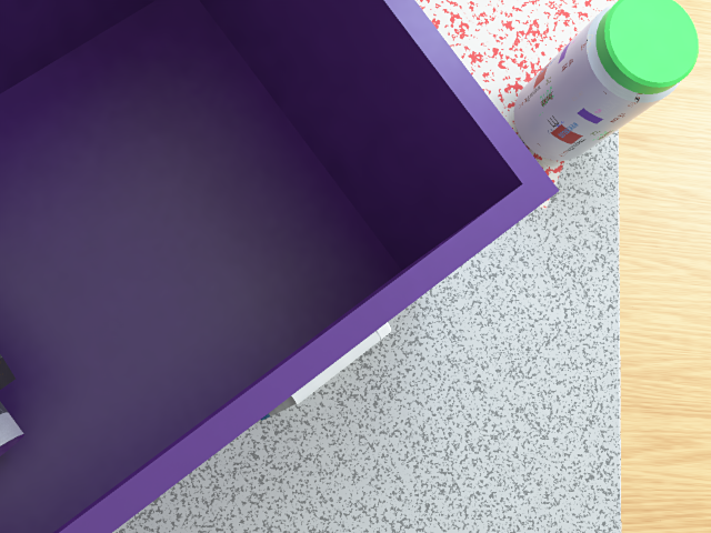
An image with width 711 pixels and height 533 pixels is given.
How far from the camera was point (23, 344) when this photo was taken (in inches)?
22.43

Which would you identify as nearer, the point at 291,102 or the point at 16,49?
the point at 16,49

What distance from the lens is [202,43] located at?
24.58 inches

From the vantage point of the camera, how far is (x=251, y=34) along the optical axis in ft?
1.921

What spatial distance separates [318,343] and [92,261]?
9.89 inches

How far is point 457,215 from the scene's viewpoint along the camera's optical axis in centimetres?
49.4

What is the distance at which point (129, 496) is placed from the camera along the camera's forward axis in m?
0.360

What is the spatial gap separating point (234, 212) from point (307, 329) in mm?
87

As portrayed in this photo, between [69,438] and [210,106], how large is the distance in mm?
224

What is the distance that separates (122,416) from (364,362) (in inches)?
6.00

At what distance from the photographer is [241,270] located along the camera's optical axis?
1.978ft

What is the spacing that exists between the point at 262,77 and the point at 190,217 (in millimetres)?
102

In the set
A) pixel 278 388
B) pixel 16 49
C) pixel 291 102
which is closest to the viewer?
pixel 278 388

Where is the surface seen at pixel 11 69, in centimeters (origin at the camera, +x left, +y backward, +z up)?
(20.5, -57.4, 11.8)

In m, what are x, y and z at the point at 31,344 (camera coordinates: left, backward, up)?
(0.192, -0.571, -0.047)

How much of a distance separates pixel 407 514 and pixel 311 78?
0.273 metres

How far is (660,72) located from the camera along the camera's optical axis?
526mm

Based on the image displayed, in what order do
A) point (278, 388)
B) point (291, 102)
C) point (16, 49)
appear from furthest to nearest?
point (291, 102)
point (16, 49)
point (278, 388)

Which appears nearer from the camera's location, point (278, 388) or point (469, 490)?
point (278, 388)

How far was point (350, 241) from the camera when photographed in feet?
2.034

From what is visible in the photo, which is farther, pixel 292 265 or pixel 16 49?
pixel 292 265

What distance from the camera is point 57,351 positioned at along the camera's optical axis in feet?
1.879

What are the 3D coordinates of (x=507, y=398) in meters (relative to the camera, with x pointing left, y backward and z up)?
(-0.099, -0.625, -0.086)
